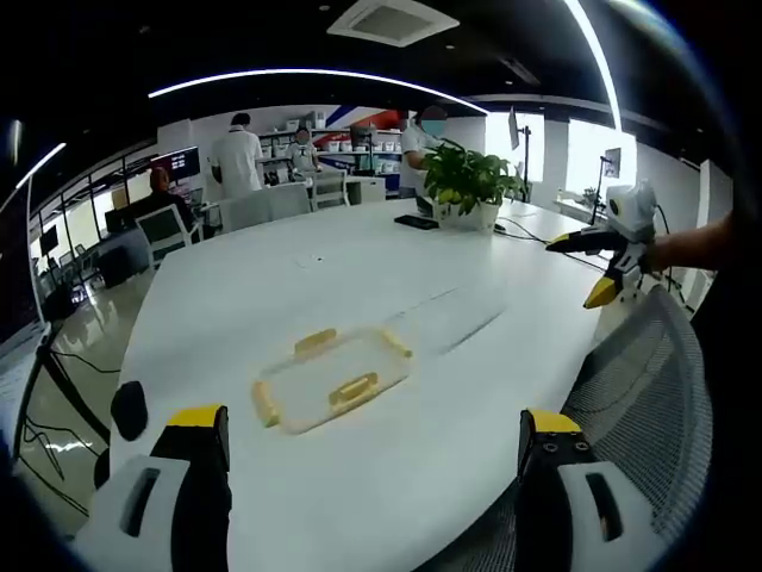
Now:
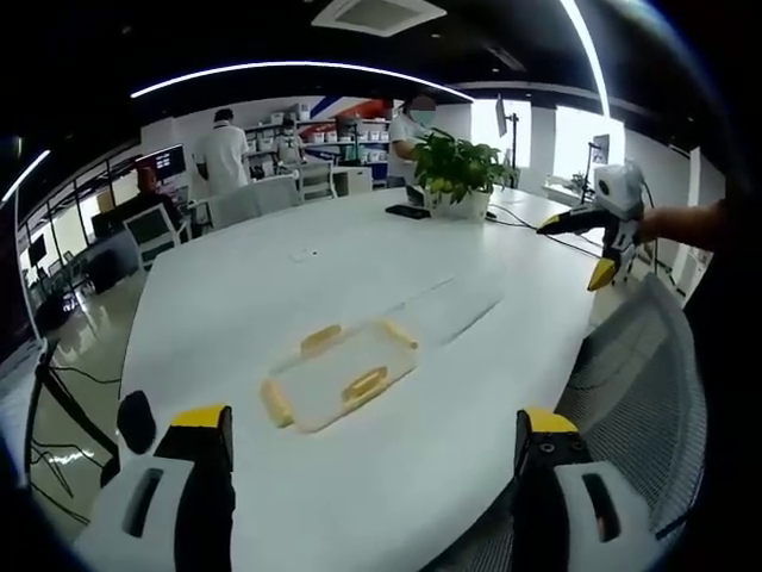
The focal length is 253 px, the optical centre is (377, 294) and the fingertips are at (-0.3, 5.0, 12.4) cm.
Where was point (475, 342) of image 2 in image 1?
[474, 353]
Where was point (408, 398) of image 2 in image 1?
[399, 406]
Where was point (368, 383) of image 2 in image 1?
[357, 388]
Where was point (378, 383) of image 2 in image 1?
[367, 388]
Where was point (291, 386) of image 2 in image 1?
[281, 387]
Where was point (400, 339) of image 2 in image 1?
[395, 347]
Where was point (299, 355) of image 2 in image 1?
[292, 357]
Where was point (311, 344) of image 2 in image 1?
[305, 347]
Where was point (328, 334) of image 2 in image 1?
[322, 338]
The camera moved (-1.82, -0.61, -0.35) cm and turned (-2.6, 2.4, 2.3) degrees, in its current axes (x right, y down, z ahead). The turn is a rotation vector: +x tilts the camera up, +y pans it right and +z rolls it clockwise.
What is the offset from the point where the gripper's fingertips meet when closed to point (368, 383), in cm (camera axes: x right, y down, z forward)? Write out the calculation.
Match in image 1: (357, 388)
Lens distortion: small
Without the rotation = (357, 388) rotated by (2.6, -2.4, -2.3) degrees = (350, 376)
Shift in x = 350 - 368 = -18 px
Pixels from centre = 350 - 377 = -27 px
Depth = (focal length · move right - pixels from centre · move ahead) / shift = (253 · (-1.82) - (-27) · (-0.35)) / (-18) = (-460.46 - 9.45) / (-18) = -469.91 / (-18) = 26.1 cm
Right of the camera ≈ -0.9 cm
Down from the camera ≈ 9.5 cm
From the fingertips = (right, down, depth) - fingertips = (-0.9, 9.5, 26.1) - (-0.3, 5.0, 12.4) = (-0.6, 4.5, 13.7) cm
Is that point where the fingertips would close? no
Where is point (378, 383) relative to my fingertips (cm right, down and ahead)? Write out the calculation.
Match in image 1: (367, 388)
Lens distortion: small
Without the rotation = (367, 388) rotated by (2.6, -2.4, -2.3) degrees = (360, 376)
Shift in x = 360 - 378 = -18 px
Pixels from centre = 360 - 377 = -17 px
Depth = (focal length · move right - pixels from centre · move ahead) / shift = (253 · (-1.82) - (-17) · (-0.35)) / (-18) = (-460.46 - 5.95) / (-18) = -466.41 / (-18) = 25.9 cm
Right of the camera ≈ 0.1 cm
Down from the camera ≈ 9.4 cm
From the fingertips = (right, down, depth) - fingertips = (0.1, 9.4, 25.9) - (-0.3, 5.0, 12.4) = (0.4, 4.4, 13.5) cm
Is that point where the fingertips would close? no
